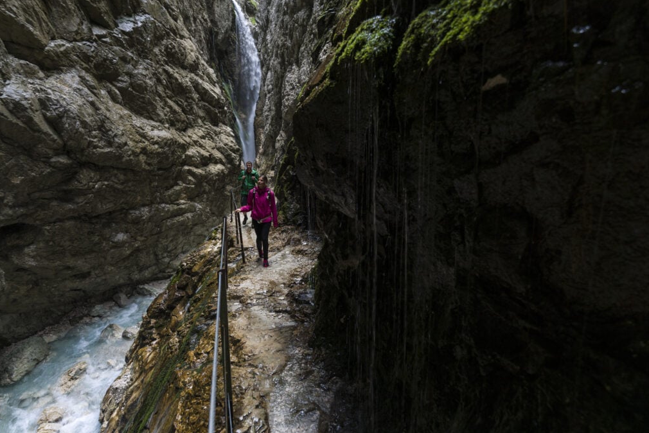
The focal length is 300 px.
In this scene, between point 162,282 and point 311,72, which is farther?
point 162,282

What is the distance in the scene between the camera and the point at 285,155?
10.6 m

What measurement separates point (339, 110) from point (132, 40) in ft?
45.9

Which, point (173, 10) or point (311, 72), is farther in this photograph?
point (173, 10)

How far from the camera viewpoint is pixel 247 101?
2541 cm

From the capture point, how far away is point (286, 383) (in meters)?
3.93

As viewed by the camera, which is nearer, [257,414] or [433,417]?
[433,417]

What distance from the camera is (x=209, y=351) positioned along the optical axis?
413cm

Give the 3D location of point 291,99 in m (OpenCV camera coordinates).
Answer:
(-1.34, -4.73, 11.94)

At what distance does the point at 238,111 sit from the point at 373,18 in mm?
24260

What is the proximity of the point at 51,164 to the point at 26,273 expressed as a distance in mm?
4642

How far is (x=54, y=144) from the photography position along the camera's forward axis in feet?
32.4

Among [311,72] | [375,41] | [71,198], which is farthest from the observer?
[71,198]

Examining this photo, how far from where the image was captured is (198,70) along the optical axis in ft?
54.5

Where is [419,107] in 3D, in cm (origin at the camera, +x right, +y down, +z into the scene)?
(75, -86, 232)

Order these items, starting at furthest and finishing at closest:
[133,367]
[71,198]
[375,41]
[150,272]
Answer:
[150,272]
[71,198]
[133,367]
[375,41]

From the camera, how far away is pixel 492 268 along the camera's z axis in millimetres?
2073

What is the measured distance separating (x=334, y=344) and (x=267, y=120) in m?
15.0

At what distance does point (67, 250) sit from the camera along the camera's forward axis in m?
11.9

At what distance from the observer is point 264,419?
347 cm

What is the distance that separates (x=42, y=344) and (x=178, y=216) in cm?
712

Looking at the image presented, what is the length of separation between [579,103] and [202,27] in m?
23.2

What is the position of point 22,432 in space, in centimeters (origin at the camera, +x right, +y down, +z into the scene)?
(-911, 651, 893)
